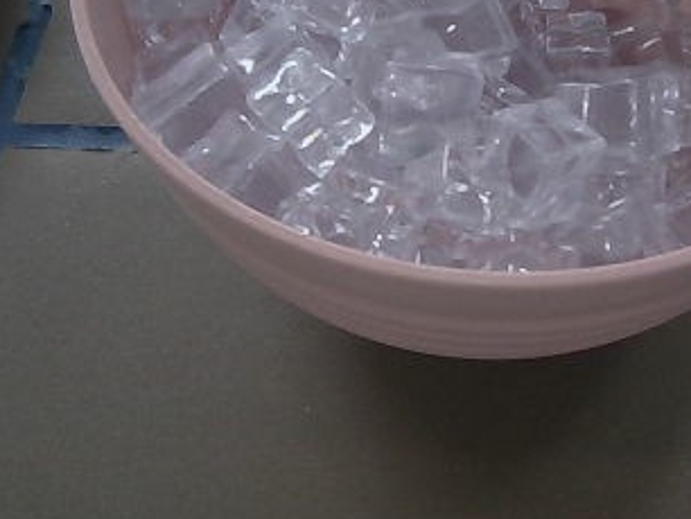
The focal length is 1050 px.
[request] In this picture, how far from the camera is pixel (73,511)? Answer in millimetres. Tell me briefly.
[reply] Looks like 274 millimeters.
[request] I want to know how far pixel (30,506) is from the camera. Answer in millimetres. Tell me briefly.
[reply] Roughly 275 millimeters.
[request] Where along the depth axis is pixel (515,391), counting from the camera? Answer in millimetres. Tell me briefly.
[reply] The depth is 285 millimeters.
